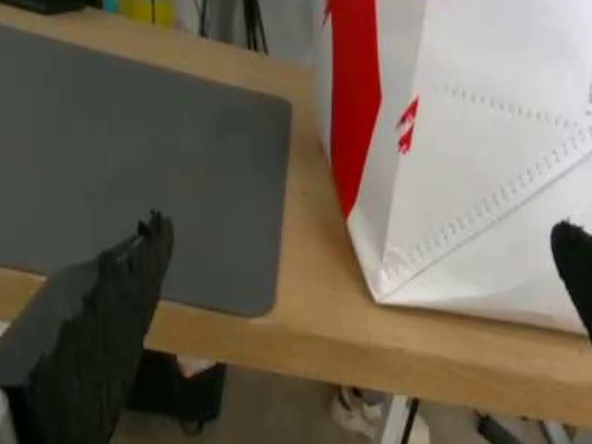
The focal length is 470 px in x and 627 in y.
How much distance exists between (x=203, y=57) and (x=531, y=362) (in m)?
0.56

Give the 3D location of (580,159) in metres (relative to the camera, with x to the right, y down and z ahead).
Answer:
(0.149, -0.025, 0.234)

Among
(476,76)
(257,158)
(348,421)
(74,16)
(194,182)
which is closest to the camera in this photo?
(476,76)

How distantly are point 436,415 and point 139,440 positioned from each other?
875 millimetres

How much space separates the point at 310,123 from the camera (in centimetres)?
53.3

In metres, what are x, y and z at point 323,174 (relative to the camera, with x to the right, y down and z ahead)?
(0.025, -0.032, 0.415)

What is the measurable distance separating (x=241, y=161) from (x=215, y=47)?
0.40 meters

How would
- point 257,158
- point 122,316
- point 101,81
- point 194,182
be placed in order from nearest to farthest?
point 122,316
point 194,182
point 257,158
point 101,81

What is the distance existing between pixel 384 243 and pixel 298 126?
0.28m

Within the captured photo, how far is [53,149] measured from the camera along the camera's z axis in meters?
0.35

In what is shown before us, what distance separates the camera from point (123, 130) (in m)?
0.40

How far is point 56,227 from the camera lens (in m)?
0.27

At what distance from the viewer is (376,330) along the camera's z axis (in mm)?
252

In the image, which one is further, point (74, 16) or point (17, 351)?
point (74, 16)

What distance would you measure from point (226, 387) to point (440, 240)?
3.957 ft

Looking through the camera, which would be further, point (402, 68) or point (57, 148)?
point (57, 148)

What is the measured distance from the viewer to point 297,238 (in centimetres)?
31.5

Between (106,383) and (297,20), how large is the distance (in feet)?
9.73

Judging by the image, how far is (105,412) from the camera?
91mm

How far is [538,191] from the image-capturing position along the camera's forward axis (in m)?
0.24

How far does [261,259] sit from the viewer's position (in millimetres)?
286

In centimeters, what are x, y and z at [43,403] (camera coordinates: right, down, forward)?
(-3.9, 2.1, 7.4)

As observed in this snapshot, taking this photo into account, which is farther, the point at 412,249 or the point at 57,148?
the point at 57,148
